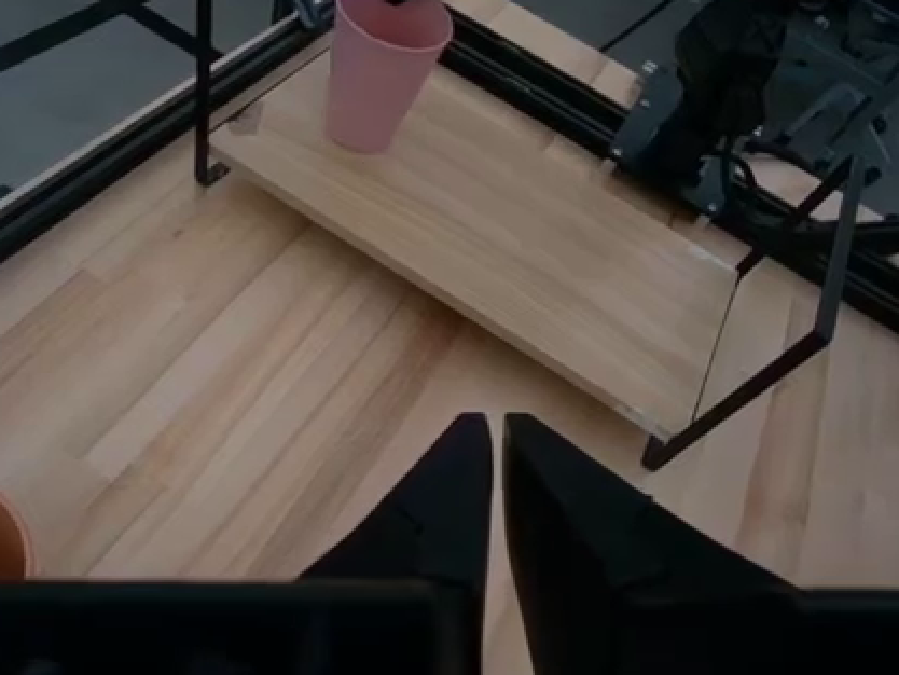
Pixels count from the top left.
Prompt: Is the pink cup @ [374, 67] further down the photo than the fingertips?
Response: No.

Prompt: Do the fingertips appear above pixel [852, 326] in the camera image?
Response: No.

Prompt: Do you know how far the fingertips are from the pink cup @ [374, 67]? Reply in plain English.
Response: From the fingertips, the distance to the pink cup @ [374, 67] comes to 41.5cm.

